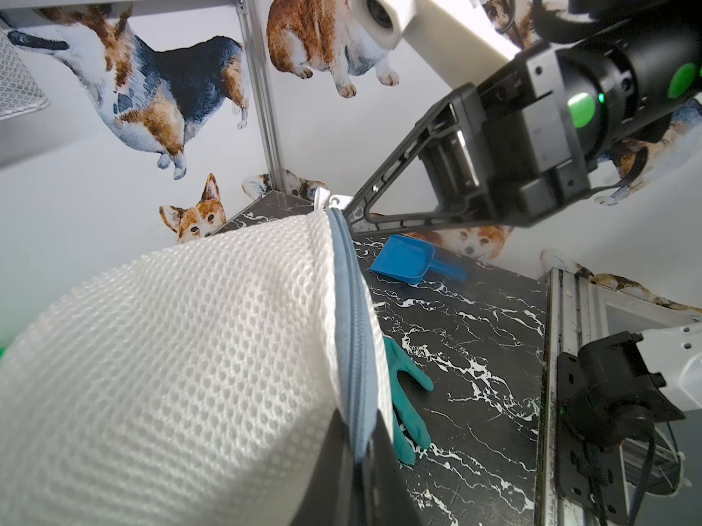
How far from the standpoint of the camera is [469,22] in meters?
0.151

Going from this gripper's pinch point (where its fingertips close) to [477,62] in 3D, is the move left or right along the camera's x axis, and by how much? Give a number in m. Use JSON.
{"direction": "right", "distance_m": 0.067}

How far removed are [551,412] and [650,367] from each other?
0.154 m

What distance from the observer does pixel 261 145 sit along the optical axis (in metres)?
0.787

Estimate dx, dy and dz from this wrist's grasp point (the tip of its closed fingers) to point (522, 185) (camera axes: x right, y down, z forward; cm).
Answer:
(8.2, -8.5, 4.6)

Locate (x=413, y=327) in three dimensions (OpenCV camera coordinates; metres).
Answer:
(0.111, 0.108, 0.524)

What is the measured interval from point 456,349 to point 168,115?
25.95 inches

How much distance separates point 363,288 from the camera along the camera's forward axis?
3.88 inches

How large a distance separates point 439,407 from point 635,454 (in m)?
0.255

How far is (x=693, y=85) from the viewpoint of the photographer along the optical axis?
16.1 cm

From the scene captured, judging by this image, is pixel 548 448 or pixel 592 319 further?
pixel 592 319

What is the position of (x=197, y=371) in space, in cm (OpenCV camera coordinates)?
(-4.9, 3.2, 9.6)

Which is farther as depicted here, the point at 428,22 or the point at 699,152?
the point at 699,152

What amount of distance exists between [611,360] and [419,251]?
14.59 inches

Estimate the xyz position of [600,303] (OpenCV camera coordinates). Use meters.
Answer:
(0.487, 0.074, 0.560)

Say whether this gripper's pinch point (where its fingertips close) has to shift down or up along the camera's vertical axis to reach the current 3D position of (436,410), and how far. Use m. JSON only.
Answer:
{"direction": "down", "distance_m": 0.152}

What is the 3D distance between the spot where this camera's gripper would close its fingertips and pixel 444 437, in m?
0.375

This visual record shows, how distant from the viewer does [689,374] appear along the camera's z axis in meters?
0.281

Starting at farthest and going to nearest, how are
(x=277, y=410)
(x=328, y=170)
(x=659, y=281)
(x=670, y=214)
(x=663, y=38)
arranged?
(x=328, y=170), (x=659, y=281), (x=670, y=214), (x=663, y=38), (x=277, y=410)

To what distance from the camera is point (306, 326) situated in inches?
3.81

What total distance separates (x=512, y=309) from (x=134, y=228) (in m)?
0.732

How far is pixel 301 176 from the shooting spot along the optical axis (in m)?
0.838

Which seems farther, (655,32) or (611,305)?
(611,305)

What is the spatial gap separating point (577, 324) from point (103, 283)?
2.168ft

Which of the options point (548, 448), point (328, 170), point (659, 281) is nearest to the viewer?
point (548, 448)

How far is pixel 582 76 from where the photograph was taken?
151 mm

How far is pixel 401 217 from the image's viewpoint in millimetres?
174
